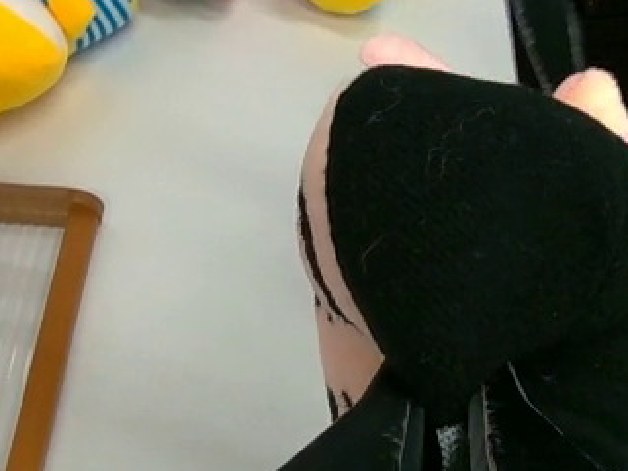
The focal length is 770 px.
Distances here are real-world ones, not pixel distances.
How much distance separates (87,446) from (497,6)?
53.8cm

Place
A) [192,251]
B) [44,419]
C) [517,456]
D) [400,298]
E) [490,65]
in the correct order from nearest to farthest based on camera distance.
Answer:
[517,456] → [400,298] → [44,419] → [192,251] → [490,65]

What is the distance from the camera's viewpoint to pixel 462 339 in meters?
0.115

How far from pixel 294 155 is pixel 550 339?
0.534 m

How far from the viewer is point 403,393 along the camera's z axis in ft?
0.362

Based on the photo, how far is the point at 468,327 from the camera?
0.380 ft

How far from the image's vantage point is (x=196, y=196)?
621 mm

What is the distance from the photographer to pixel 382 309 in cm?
12.0

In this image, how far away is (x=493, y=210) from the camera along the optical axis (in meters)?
0.124

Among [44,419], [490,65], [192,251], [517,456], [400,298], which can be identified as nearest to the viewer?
[517,456]

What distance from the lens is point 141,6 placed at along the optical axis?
2.364 ft

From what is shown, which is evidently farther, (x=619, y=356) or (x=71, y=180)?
(x=71, y=180)

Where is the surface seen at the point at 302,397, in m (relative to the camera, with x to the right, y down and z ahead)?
(-0.007, 0.114, 0.541)

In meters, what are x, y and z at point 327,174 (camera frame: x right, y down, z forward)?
(0.003, -0.010, 0.134)

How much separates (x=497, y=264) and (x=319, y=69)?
1.942ft

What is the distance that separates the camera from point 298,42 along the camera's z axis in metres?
0.707

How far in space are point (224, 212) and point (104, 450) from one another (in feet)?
0.642

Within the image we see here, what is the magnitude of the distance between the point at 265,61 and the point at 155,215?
0.179 m

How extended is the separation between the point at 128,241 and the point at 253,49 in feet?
0.702

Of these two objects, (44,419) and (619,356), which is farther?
(44,419)

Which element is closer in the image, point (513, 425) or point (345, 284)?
point (513, 425)

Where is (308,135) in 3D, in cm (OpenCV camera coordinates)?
(-0.3, -8.3, 65.4)

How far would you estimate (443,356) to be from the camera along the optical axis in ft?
0.374
